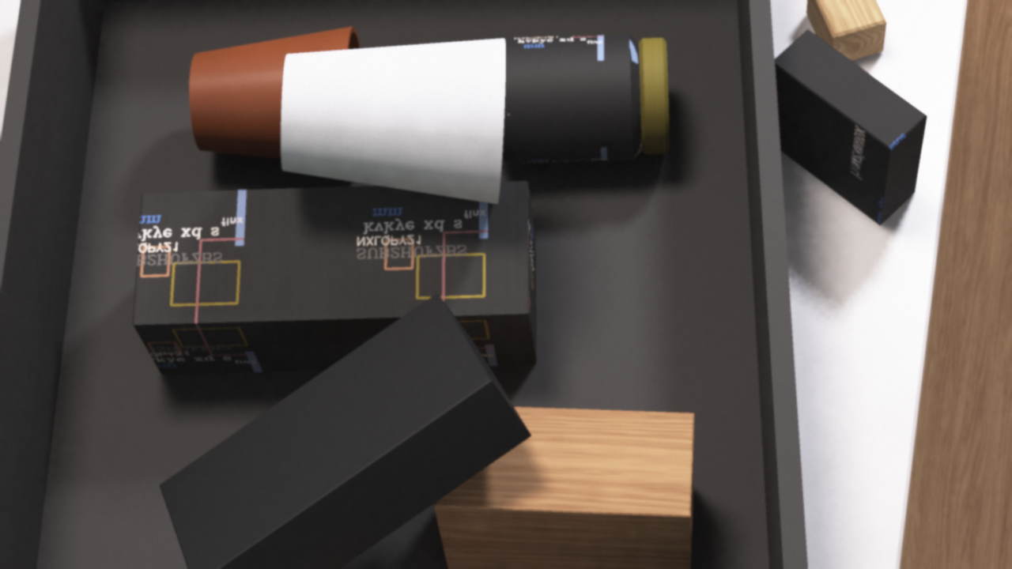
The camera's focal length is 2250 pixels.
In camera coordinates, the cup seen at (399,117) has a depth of one hundred eleven centimetres.
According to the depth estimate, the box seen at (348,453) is one hundred four centimetres from the camera.
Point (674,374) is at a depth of one hundred twenty centimetres.
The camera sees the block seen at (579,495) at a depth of one hundred seven centimetres.
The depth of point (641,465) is one hundred eight centimetres.
